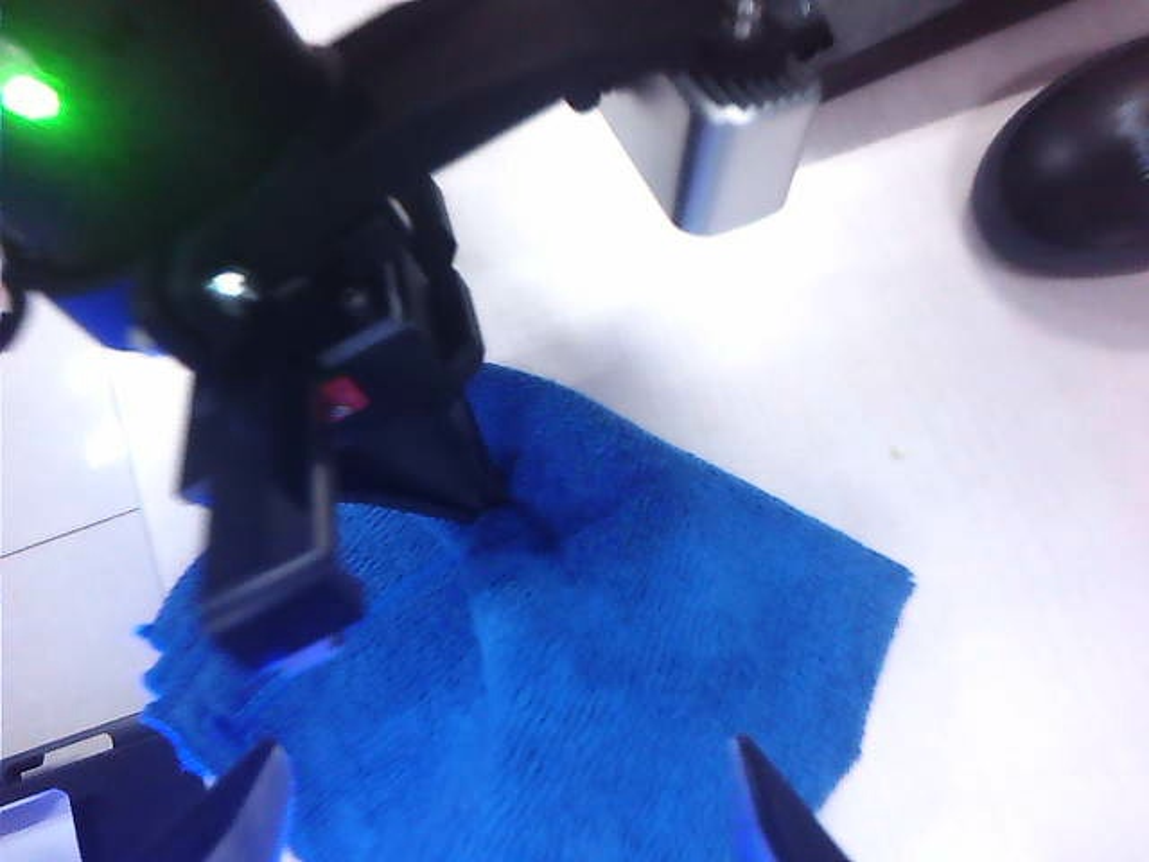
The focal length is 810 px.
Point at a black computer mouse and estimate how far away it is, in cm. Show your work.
Location: (1076, 164)
Endpoints: (1059, 79), (1059, 277)
Apparent size = 277 - 79 = 198 px
Real size ~ 5.2 cm
Depth = focal length * real size / apparent size = 810 * 5.2 / 198 = 21.3 cm
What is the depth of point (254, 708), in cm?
20.1
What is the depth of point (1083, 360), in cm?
23.1
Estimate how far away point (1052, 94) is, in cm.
21.7
